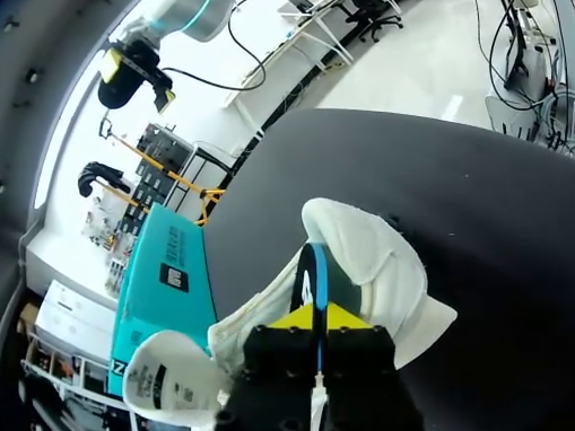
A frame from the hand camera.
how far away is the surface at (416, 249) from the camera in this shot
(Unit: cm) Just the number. 17.3
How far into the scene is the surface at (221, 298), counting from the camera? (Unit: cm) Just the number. 38.0
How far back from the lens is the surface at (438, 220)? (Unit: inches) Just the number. 6.6
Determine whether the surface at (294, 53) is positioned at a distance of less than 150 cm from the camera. Nope.
